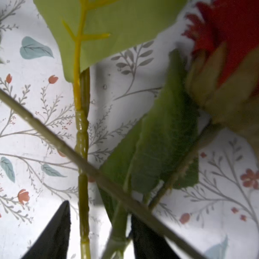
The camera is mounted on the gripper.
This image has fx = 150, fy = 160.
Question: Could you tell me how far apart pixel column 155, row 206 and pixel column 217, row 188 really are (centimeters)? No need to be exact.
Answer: 5

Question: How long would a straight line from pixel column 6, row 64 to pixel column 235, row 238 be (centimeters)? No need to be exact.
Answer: 22

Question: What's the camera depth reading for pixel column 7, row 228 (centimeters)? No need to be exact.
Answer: 11

